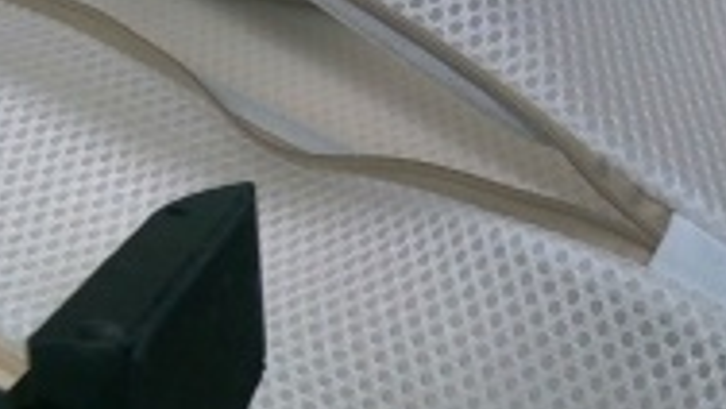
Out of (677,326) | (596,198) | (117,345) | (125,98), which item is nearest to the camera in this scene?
(117,345)

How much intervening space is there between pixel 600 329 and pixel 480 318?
2.5 cm

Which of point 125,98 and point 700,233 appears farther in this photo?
point 125,98

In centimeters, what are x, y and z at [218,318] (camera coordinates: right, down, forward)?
(-1.4, 1.1, 8.6)

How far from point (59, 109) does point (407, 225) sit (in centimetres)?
9.6

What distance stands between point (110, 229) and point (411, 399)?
0.265 feet

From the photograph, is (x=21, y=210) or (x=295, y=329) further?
(x=21, y=210)

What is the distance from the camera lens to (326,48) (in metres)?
0.228

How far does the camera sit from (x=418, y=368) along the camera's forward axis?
0.563 ft

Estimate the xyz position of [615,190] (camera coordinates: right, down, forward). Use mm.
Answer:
(56, -3, 179)

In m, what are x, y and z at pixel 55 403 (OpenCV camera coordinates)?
(-0.024, 0.016, 0.070)

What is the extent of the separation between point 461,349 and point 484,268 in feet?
0.059

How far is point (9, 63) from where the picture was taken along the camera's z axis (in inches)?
9.17

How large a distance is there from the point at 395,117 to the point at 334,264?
0.148 ft

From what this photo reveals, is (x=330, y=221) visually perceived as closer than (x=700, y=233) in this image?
No

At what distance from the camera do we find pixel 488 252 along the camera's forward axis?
0.179m

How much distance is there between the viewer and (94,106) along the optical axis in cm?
22.2

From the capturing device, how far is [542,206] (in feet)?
0.626

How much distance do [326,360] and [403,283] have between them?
2.3 centimetres

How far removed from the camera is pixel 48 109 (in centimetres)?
22.2

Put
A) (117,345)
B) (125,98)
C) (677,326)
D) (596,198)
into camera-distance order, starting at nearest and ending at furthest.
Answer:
1. (117,345)
2. (677,326)
3. (596,198)
4. (125,98)

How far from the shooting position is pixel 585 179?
0.598 feet

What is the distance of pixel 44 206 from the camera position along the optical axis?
0.206m
